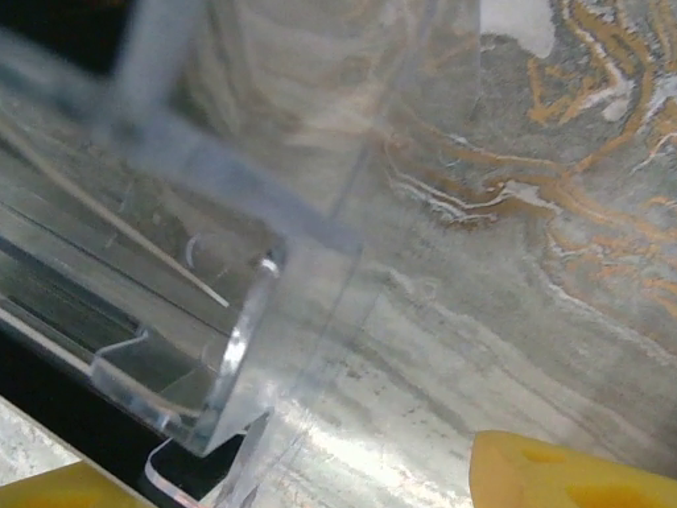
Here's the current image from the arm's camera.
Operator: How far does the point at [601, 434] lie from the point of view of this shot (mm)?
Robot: 104 mm
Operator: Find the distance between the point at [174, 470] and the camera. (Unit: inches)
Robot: 2.9 in
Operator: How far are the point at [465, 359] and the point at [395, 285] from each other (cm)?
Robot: 2.1 cm
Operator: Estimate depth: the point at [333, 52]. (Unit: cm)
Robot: 11.1 cm
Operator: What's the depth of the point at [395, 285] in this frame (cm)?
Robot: 11.2 cm
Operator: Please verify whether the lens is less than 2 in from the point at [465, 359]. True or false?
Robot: false
